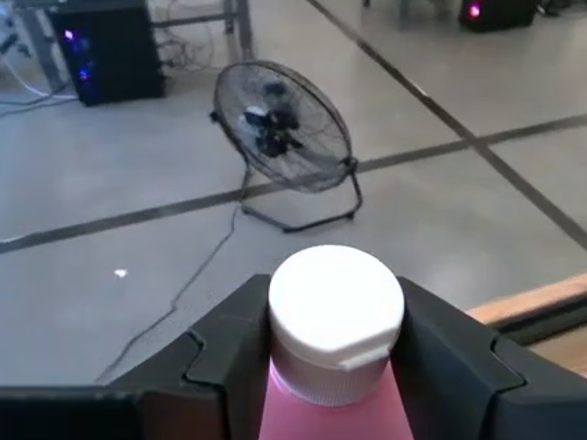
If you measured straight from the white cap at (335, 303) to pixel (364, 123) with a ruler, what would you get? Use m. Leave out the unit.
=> 2.26
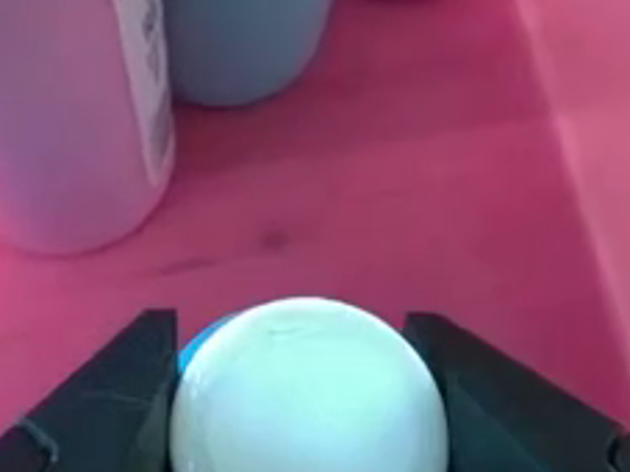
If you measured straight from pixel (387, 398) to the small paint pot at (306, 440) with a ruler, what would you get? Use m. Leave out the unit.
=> 0.01
